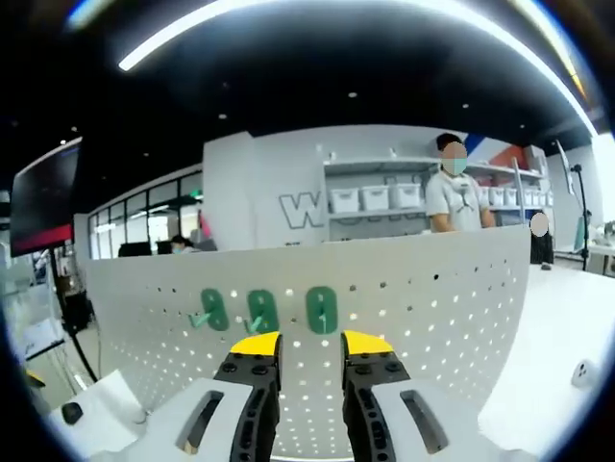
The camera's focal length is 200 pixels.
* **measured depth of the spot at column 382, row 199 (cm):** 198.4
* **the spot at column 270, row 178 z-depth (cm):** 271.0
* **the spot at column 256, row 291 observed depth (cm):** 16.7
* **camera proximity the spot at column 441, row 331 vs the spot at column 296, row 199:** spot at column 441, row 331
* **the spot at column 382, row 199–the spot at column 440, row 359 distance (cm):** 199.1
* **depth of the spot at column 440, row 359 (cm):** 15.9
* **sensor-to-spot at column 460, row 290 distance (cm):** 15.4
